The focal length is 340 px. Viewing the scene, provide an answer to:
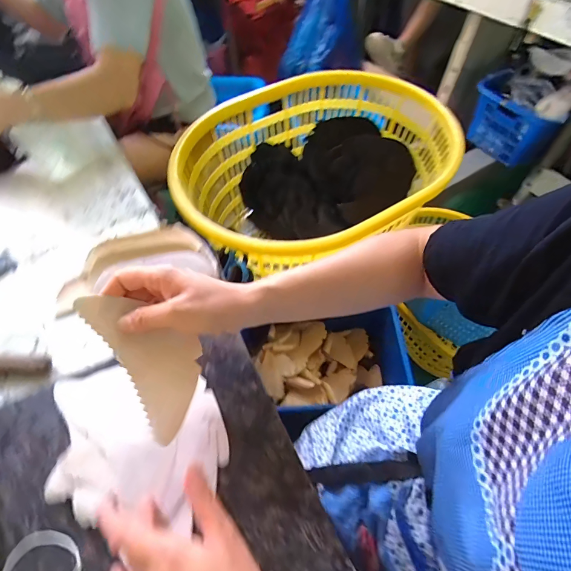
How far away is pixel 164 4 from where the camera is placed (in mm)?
736

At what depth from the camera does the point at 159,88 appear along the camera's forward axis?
83.8cm

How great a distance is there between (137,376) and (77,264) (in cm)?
31.2

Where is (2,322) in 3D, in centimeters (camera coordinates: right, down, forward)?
(-38.9, 5.0, 46.4)

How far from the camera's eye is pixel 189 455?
0.356 m

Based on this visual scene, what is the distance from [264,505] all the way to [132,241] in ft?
1.303

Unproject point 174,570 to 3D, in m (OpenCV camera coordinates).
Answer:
(-0.078, 0.200, 0.238)

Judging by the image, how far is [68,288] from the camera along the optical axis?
483 mm

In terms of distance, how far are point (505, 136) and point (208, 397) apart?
1440 mm

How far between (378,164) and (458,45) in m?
0.704

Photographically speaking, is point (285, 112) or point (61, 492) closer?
point (61, 492)

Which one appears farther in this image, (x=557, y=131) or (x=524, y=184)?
(x=524, y=184)

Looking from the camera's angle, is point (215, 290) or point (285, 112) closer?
point (215, 290)

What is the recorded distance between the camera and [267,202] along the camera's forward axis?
0.896m

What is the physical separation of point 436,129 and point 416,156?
10.0cm

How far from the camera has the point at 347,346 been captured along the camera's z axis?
0.926 m

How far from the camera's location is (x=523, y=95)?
1238 mm

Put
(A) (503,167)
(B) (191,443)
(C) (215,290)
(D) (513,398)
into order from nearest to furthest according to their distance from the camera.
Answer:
(D) (513,398) < (C) (215,290) < (B) (191,443) < (A) (503,167)

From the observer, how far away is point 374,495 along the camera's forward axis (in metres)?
0.422

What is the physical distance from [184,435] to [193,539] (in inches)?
4.95

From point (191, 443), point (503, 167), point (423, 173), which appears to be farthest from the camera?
point (503, 167)

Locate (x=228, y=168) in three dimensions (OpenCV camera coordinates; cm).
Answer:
(-14.4, -29.8, 86.1)

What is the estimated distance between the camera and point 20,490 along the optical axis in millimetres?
340
